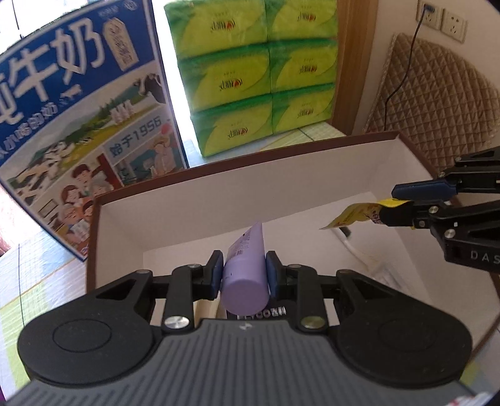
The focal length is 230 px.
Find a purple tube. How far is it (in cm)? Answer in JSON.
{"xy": [243, 291], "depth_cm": 10.8}
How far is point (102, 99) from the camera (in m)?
0.191
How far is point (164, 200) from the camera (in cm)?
21.4
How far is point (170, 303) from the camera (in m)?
0.070
